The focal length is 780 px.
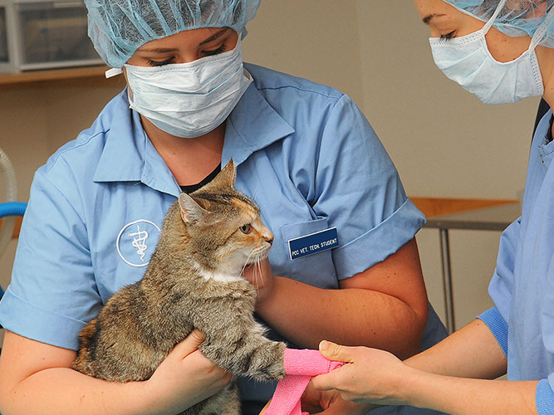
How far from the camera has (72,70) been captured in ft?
13.0

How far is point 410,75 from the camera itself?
4571 millimetres

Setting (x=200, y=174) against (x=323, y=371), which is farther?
(x=200, y=174)

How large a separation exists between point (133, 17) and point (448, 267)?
2729 mm

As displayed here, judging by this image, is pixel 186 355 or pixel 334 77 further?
pixel 334 77

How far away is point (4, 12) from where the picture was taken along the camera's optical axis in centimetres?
406

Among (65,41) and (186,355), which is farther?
(65,41)

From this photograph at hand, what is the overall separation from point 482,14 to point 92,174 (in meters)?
0.85

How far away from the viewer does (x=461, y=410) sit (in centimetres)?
117

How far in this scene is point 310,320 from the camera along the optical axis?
1514mm

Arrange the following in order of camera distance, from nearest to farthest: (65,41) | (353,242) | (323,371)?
1. (323,371)
2. (353,242)
3. (65,41)

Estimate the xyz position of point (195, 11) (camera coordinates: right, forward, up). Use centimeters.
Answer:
(-16, 153, 38)

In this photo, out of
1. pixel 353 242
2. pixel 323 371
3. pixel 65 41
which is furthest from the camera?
pixel 65 41

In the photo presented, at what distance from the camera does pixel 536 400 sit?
1.09 m

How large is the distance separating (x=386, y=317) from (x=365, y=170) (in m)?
0.31

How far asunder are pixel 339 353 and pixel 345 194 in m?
0.41

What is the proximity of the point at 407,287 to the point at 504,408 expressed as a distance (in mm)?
547

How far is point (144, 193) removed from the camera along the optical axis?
164 cm

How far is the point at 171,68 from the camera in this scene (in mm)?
1562

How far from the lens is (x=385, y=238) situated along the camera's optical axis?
1.62 m

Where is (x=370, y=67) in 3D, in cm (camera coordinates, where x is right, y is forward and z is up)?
(58, 481, 87)

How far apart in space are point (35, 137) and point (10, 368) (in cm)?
340

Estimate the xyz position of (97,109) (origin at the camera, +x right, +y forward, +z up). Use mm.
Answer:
(-921, 4062, 507)
